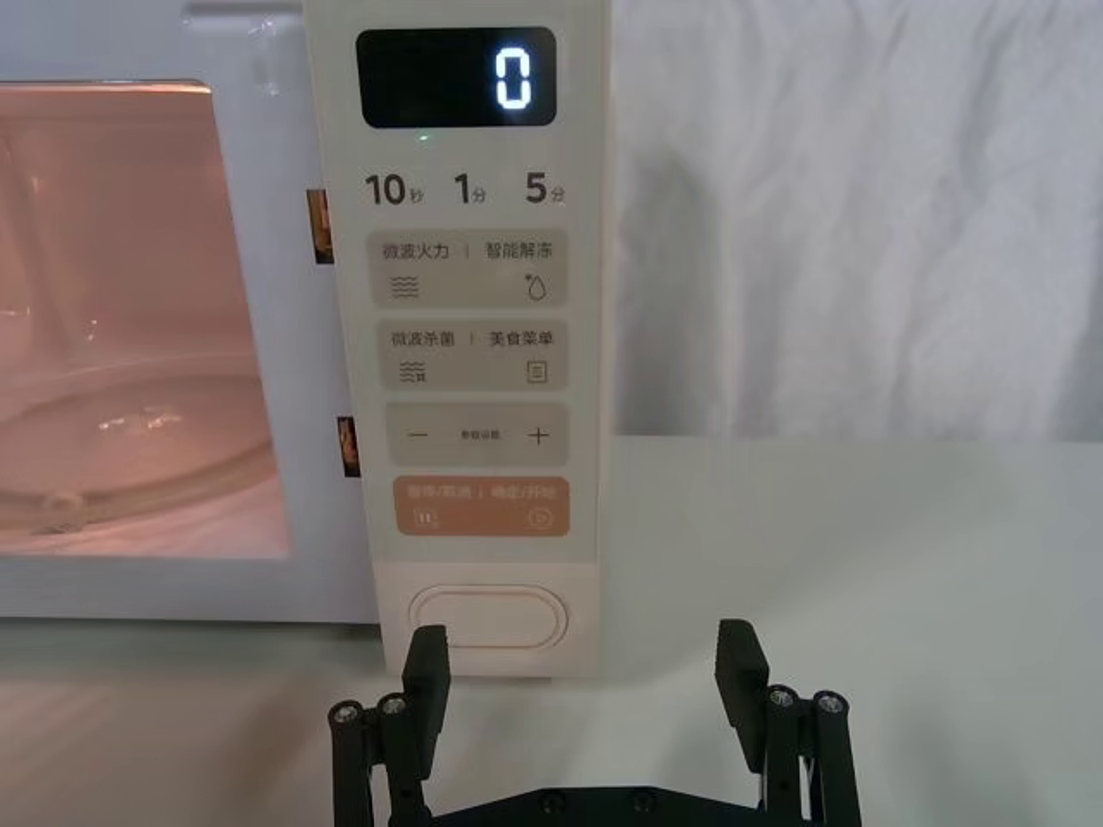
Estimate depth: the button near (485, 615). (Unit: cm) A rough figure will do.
~25 cm
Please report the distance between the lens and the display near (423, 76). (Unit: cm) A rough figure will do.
~18 cm
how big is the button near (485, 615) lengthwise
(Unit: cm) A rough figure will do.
~6 cm
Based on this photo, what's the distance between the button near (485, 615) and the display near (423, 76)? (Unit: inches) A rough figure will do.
~7 in
